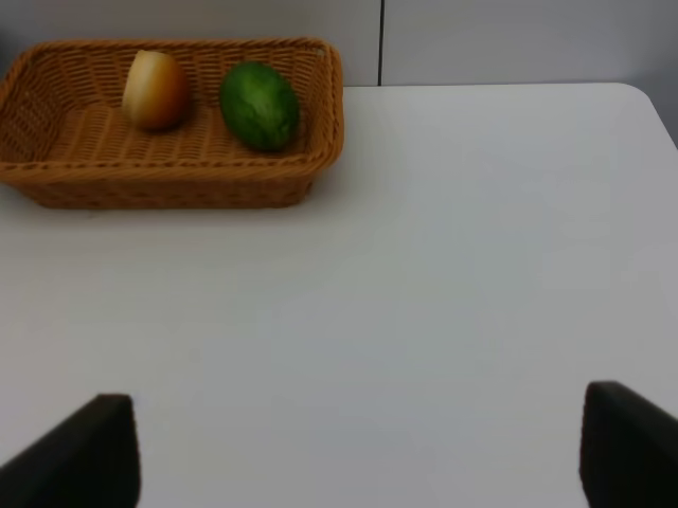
**Question:** How much more forward travel do the fingers need to be level with the tan basket at pixel (159, 180)?
**Answer:** 377mm

**Question:** Does the tan basket at pixel (159, 180) appear on the left or right relative to the tool tip?
**Answer:** left

